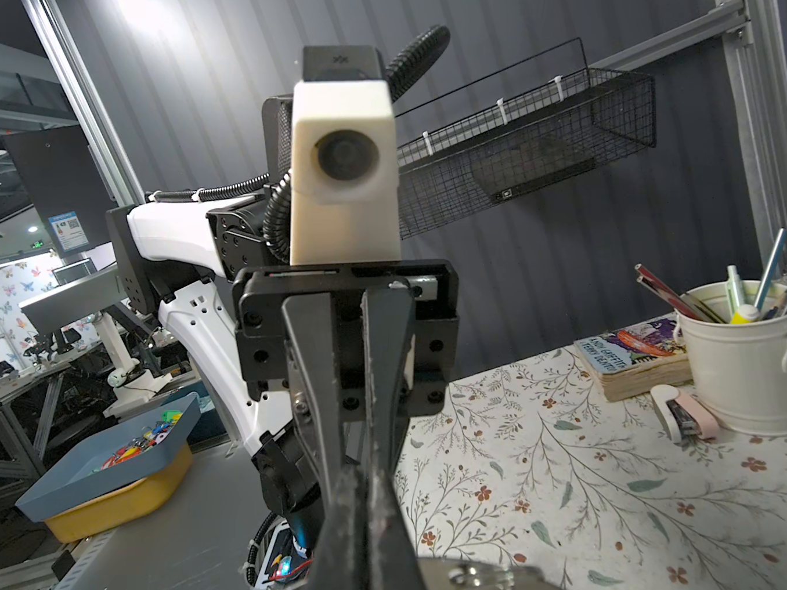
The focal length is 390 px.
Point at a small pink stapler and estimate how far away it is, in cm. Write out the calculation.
Location: (686, 419)
Edge pixels: (662, 424), (699, 403)
Apparent span = sqrt((699 - 662)^2 + (424 - 403)^2) = 43 px
Real span: about 4.6 cm
Distance = focal length * real span / apparent span = 390 * 4.6 / 43 = 41.7 cm
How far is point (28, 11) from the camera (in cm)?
67.0
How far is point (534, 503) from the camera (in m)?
0.408
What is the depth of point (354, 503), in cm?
7.8
